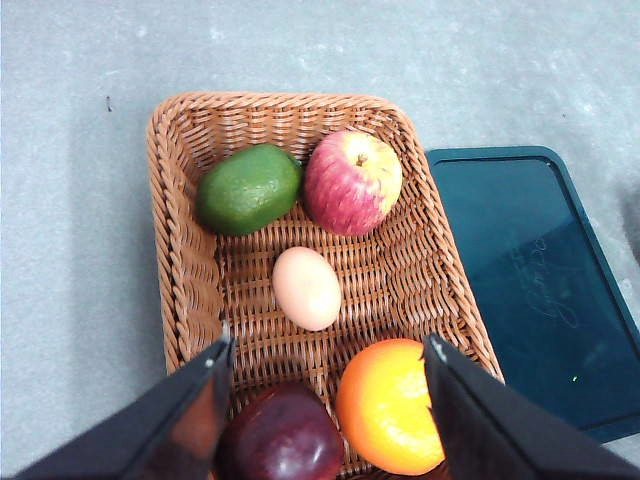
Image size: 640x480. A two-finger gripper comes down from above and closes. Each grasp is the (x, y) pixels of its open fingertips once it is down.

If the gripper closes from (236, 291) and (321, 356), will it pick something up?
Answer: No

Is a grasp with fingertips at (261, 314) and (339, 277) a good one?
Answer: Yes

